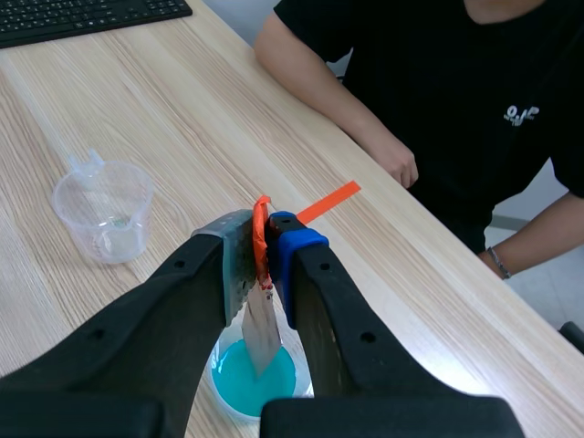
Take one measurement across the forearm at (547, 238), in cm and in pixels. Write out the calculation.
Physical size ≈ 6.8 cm
Edges: (534, 219), (559, 254)
Size in pixels = √((559 − 534)² + (254 − 219)²) = 43 px
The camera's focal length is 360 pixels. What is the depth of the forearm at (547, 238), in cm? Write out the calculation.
Depth = focal length × physical size / size in pixels = 360 × 6.8 / 43 = 56.9 cm
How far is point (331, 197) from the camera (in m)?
0.534
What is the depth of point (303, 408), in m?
0.045
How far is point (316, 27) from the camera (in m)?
0.592
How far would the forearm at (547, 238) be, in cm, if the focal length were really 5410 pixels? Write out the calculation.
Depth = focal length × physical size / size in pixels = 5410 × 6.8 / 43 = 855.5 cm
